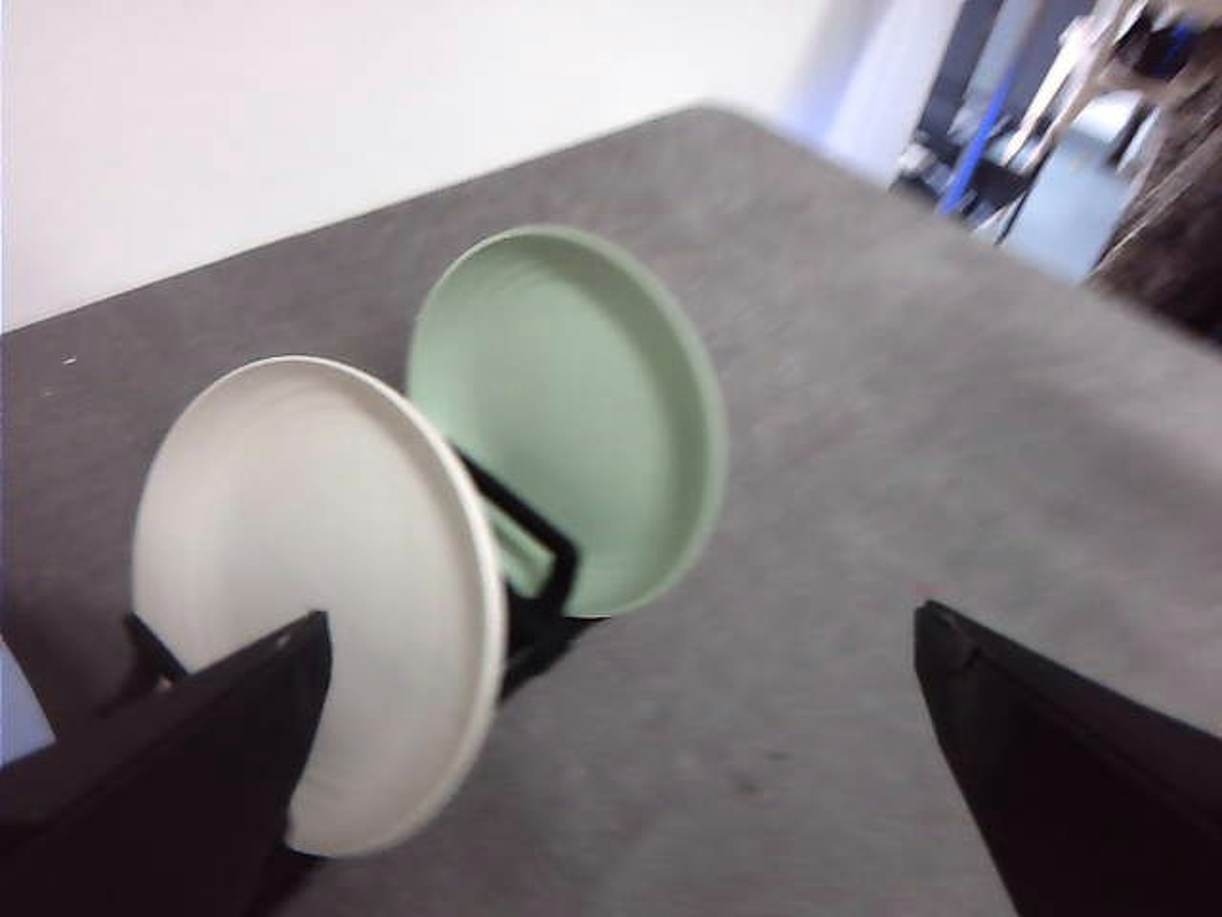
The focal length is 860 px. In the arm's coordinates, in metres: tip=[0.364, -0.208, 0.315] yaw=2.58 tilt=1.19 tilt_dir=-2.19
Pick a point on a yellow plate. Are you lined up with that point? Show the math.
Yellow plate: pixel (316, 595)
Where the gripper would land, going straight down: below the picture
Gap right in the picture ~ -0.114 m
Gap up in the picture ~ 0.168 m
Picture right, in the arm's axes = (cos(yaw), sin(yaw)) = (cos(2.58), sin(2.58)) = (-0.846, 0.533)
Picture up, in the arm's axes = (-sin(yaw), cos(yaw)) = (-0.533, -0.846)
Move = gap right * picture right + gap up * picture up = -0.114 * (-0.846, 0.533) + 0.168 * (-0.533, -0.846) = (0.007, -0.203) m
Target = tip + move = (0.364, -0.208) + (0.007, -0.203) = (0.371, -0.411) m
Distance to move = sqrt(0.007**2 + (-0.203)**2) = 0.203 m
Lined up (within 0.02 m)? 0.203 >= 0.02, so no
